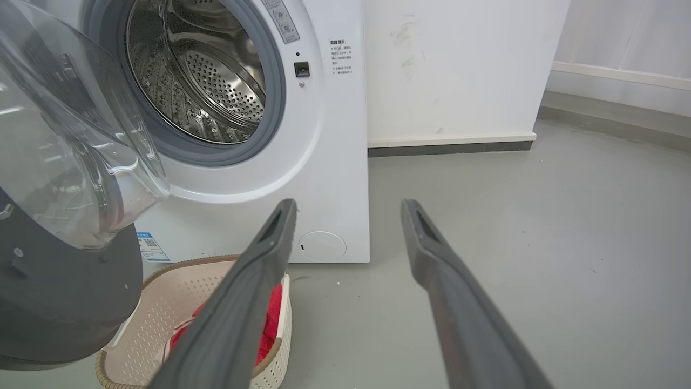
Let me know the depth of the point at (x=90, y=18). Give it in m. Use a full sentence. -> The camera is separated from the point at (x=90, y=18) by 0.401 meters.
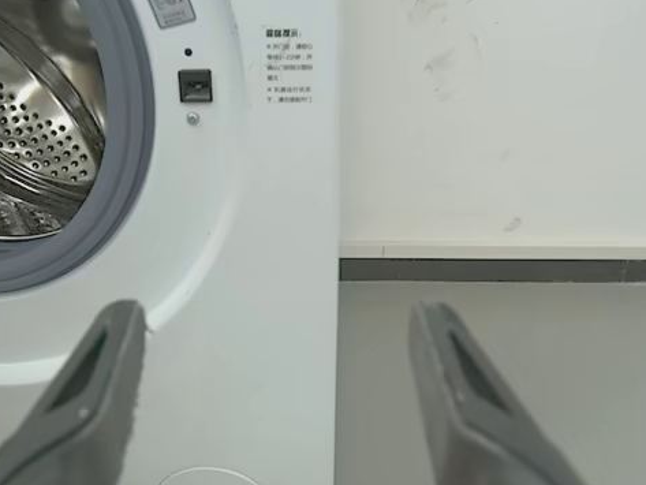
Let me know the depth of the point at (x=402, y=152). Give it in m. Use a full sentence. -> The camera is separated from the point at (x=402, y=152) by 1.089 meters.
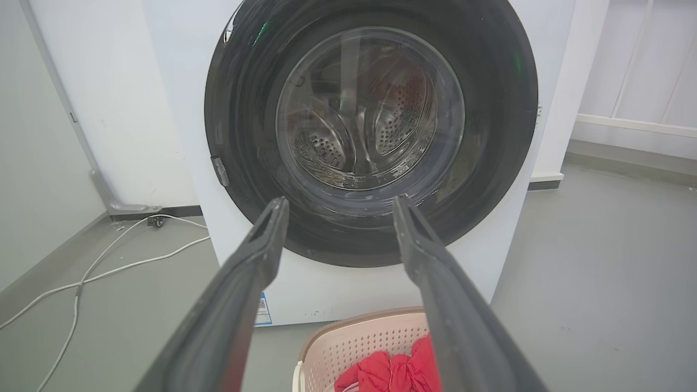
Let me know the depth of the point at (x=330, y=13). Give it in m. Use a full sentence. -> The camera is separated from the point at (x=330, y=13) by 0.341 meters.
